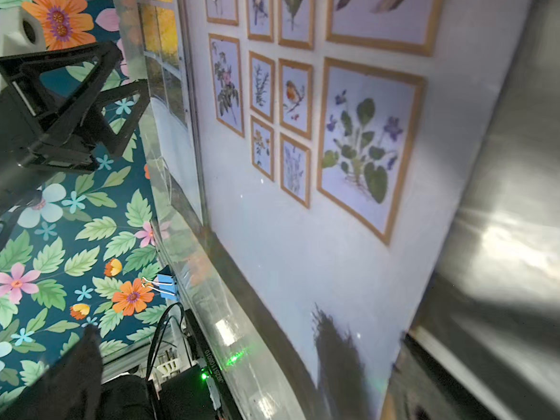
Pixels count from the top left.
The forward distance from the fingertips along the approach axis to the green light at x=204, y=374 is 184 mm.
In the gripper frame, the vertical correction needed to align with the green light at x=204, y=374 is 308 mm down.
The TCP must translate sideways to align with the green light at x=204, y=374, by 44 mm left.
